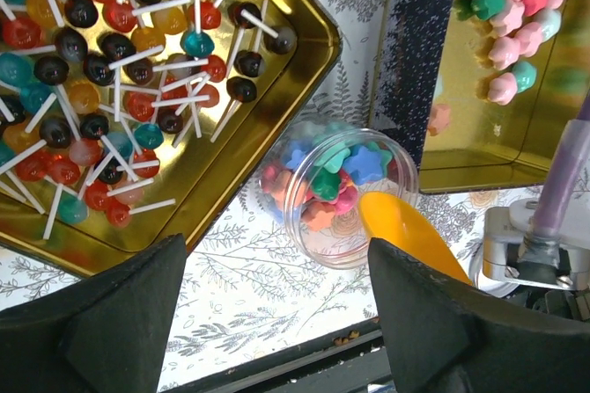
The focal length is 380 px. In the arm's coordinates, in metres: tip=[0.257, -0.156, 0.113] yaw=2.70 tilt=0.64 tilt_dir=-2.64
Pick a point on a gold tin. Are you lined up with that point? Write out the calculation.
Gold tin: pixel (539, 114)
Spot straight below the gripper: (231, 197)
Offset right in the image ≈ 0.285 m
Offset up in the image ≈ 0.023 m
Image right, in the arm's axes = (cos(yaw), sin(yaw)) = (cos(2.70), sin(2.70)) = (-0.904, 0.427)
Image up, in the arm's axes = (-sin(yaw), cos(yaw)) = (-0.427, -0.904)
Move = offset right × image right + offset up × image up = 0.285 × (-0.904, 0.427) + 0.023 × (-0.427, -0.904) = (-0.267, 0.101) m
Target = tip + move = (0.257, -0.156) + (-0.267, 0.101) = (-0.010, -0.055) m
Length of the move = √((-0.267)² + 0.101²) = 0.285 m
Lined up (within 0.02 m)? 0.285 ≥ 0.02, so no
